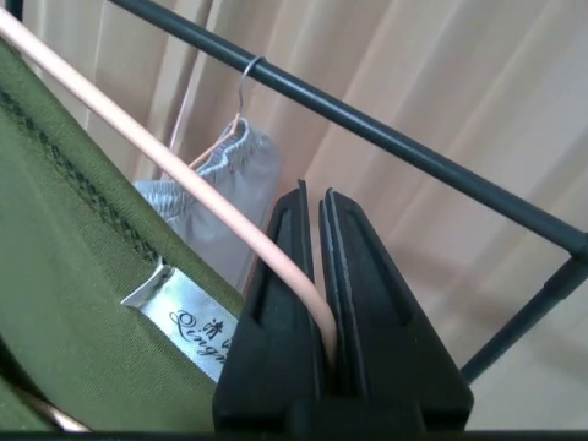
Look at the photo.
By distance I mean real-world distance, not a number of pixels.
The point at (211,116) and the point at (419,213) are 41.8 cm apart.
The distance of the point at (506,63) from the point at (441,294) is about 41.4 cm.
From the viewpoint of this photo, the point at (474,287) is 73.2 cm away.
